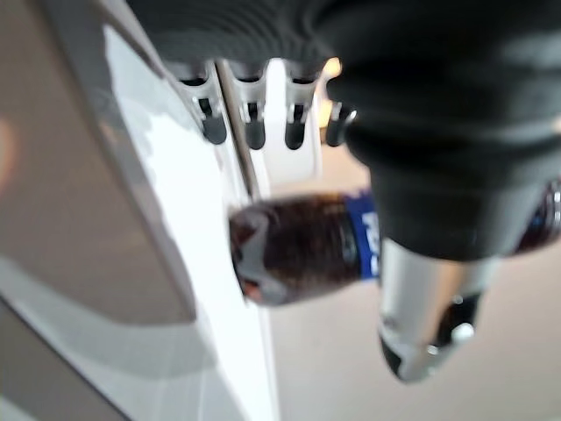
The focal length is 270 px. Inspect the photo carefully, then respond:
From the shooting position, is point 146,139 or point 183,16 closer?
point 183,16

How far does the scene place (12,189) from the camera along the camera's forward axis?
1.91 inches

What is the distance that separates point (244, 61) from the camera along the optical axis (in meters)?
0.082

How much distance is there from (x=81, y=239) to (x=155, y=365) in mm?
46

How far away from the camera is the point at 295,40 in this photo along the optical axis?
0.065 meters

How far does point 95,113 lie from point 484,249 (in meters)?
0.096

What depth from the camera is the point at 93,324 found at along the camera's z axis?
64 mm

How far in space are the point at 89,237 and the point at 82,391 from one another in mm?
34

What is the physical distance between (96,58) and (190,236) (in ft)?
0.209

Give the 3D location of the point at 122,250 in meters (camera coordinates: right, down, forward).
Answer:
(-0.043, 0.006, 0.073)

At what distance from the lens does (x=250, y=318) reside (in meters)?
0.220

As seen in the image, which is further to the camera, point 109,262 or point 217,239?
point 217,239

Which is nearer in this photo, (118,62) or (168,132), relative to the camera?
(118,62)

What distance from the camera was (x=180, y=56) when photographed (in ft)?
0.269

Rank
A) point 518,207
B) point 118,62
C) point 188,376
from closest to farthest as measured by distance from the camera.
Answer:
point 518,207
point 118,62
point 188,376

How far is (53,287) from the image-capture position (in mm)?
56

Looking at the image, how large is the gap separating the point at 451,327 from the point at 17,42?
12.3 cm

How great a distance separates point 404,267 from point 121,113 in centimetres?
8.9

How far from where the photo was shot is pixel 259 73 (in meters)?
0.131

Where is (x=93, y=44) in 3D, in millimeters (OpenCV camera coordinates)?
(-47, -45, 68)

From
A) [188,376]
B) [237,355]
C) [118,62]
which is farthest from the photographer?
[237,355]

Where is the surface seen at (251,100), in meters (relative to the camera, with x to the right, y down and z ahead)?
(-0.019, -0.069, 0.150)

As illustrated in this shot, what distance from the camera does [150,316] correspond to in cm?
8.3
